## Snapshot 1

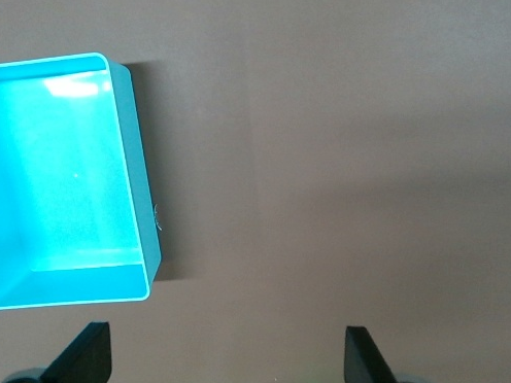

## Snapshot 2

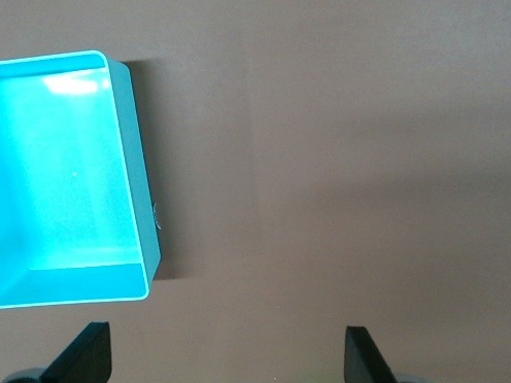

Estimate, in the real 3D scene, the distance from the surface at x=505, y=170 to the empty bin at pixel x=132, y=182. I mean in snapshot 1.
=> 53.0 centimeters.
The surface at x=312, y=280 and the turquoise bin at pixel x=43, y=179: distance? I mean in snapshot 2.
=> 44.3 centimeters.
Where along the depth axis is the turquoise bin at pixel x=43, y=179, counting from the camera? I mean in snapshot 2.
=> 60.4 centimeters.
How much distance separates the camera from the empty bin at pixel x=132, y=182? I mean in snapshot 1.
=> 52.5 centimeters.
